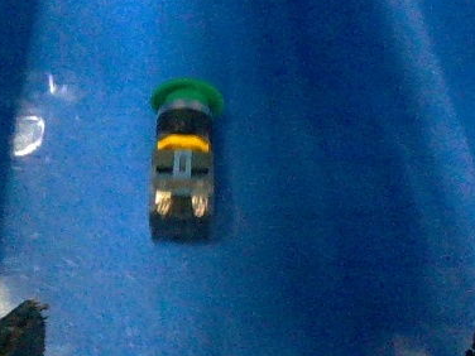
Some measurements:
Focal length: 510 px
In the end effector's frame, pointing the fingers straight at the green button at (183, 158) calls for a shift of 25 millimetres to the left and 33 millimetres down.
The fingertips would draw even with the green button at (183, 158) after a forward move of 147 millimetres.
